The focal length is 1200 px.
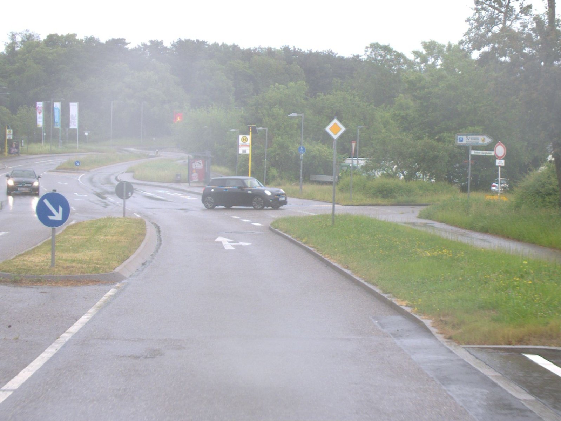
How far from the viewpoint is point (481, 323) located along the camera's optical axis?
484 inches

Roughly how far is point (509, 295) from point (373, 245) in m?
10.5

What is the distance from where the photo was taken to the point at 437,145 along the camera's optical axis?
59.8 m

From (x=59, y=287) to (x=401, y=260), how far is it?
6.01 m

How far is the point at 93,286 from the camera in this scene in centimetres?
1899

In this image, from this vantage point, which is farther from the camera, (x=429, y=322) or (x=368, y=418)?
(x=429, y=322)

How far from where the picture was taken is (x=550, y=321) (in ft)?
39.0

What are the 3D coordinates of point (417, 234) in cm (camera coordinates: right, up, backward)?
(309, -54, -2718)

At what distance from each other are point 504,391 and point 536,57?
75.6 ft

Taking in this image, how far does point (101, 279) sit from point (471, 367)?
9750mm

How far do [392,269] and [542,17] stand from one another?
42.7 feet

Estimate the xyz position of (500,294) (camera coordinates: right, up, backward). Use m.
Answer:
(2.64, -1.01, -14.41)

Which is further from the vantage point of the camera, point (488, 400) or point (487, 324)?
point (487, 324)

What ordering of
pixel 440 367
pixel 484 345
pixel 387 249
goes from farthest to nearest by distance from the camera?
pixel 387 249
pixel 484 345
pixel 440 367

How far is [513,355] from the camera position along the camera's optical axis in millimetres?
10918

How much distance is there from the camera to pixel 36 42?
19.5 m

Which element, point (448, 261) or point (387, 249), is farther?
point (387, 249)

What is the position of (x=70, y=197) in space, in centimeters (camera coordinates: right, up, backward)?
(-344, 21, -1968)

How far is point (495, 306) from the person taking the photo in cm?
1316

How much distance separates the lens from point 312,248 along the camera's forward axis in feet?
92.1

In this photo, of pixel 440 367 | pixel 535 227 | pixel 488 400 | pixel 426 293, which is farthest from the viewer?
pixel 535 227

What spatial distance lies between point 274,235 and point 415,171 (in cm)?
2738

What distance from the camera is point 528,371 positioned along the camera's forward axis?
11.3m
